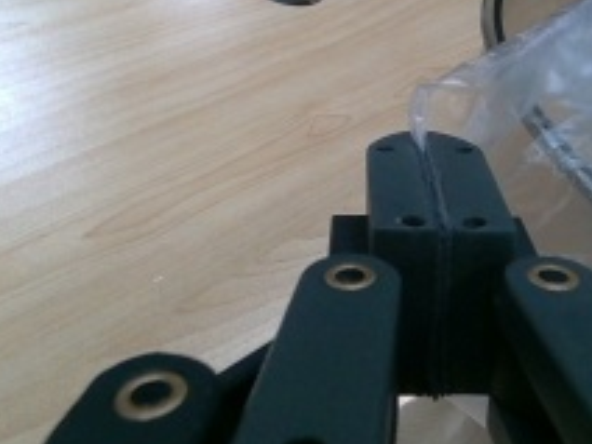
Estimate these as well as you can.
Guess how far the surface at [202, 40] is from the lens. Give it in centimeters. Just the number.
38.4

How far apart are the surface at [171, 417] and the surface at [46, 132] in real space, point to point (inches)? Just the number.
11.0

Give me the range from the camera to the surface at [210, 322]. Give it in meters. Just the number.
0.248

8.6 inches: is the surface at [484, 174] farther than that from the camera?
no

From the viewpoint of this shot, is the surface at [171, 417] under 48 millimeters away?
no

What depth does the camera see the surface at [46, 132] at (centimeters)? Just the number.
31.2

